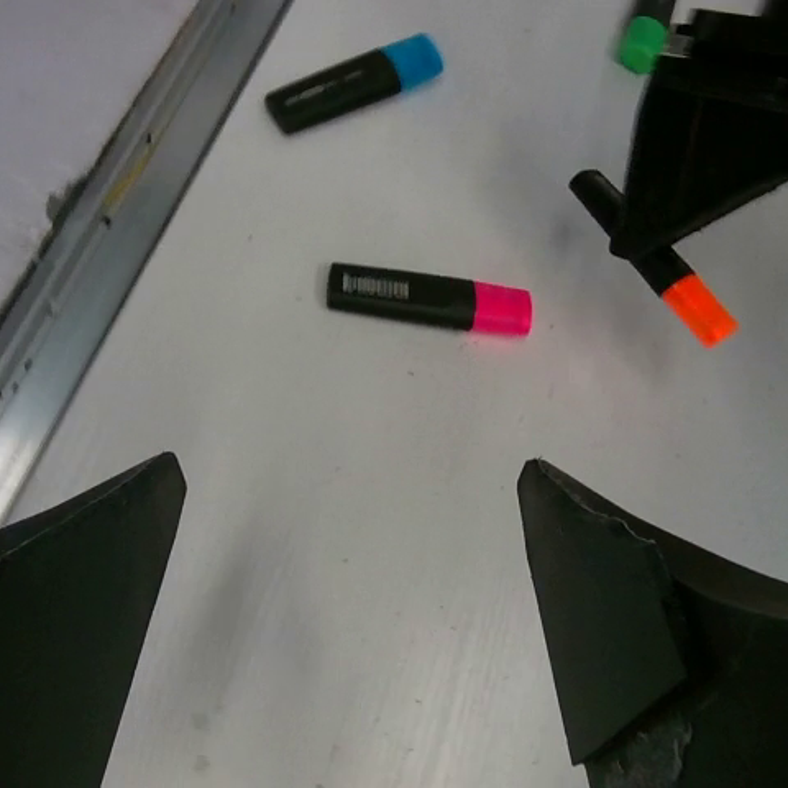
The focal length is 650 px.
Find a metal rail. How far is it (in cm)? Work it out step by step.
Location: (79, 279)
Edges: (33, 266), (115, 315)
Size in the image = √((115 − 33)² + (315 − 266)²) = 96 px
Actual size ≈ 4.3 cm
Depth = focal length × actual size / size in the image = 650 × 4.3 / 96 = 29.1 cm
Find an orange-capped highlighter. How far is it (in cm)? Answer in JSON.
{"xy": [672, 289], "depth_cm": 28.5}
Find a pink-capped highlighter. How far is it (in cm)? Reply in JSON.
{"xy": [434, 299], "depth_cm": 32.1}
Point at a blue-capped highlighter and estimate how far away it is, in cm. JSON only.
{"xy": [350, 87], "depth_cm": 34.7}
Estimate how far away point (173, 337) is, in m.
0.29
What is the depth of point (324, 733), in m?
0.26
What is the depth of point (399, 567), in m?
0.29
